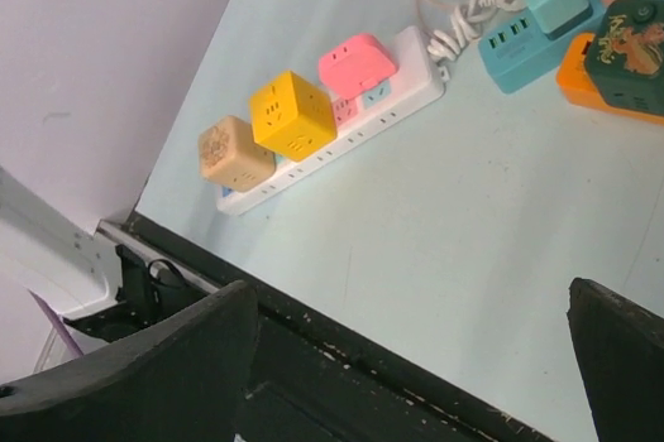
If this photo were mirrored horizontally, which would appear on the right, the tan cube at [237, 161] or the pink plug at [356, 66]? the tan cube
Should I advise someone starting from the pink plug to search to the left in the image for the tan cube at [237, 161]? yes
